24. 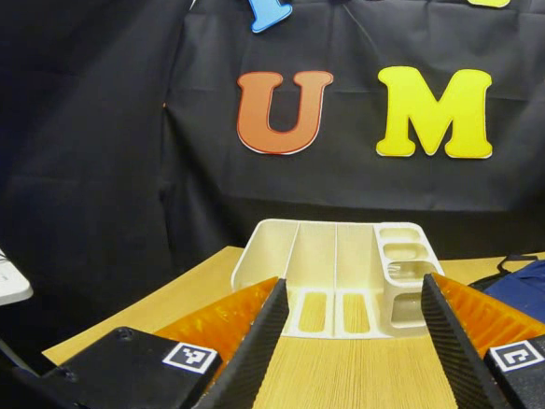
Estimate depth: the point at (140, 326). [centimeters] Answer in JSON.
{"estimate_cm": 47.8}

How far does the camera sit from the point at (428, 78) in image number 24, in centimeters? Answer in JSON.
{"estimate_cm": 69.1}

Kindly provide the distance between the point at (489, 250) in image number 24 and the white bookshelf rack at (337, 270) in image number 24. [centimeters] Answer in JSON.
{"estimate_cm": 50.1}

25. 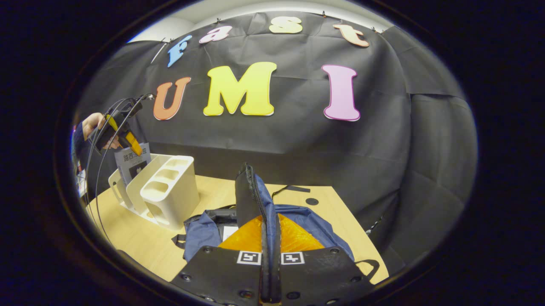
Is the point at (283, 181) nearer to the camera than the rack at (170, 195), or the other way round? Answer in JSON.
{"estimate": "rack at (170, 195)"}

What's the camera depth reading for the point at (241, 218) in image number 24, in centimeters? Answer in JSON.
{"estimate_cm": 95.4}

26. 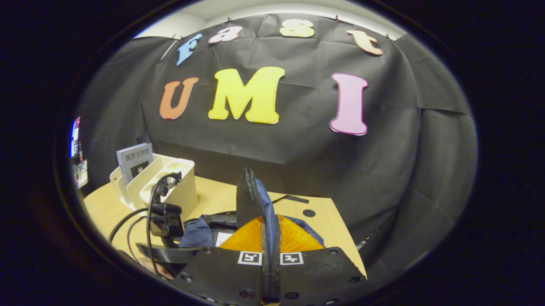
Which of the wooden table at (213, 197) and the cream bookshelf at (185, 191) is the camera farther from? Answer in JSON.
{"estimate": "wooden table"}

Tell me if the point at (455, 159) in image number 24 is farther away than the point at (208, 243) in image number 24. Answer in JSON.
{"estimate": false}

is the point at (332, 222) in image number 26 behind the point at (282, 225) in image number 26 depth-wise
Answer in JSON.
{"estimate": true}

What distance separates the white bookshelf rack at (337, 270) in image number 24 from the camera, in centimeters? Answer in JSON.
{"estimate_cm": 64.3}

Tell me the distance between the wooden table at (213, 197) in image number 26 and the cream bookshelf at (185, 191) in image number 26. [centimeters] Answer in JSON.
{"estimate_cm": 19.4}

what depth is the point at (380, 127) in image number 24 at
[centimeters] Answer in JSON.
{"estimate_cm": 77.8}

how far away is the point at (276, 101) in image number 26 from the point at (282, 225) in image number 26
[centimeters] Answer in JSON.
{"estimate_cm": 54.9}

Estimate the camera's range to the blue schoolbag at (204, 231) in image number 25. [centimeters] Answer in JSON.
{"estimate_cm": 30.3}

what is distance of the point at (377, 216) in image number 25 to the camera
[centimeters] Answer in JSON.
{"estimate_cm": 59.6}

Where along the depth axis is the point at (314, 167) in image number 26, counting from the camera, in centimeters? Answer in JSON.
{"estimate_cm": 58.1}

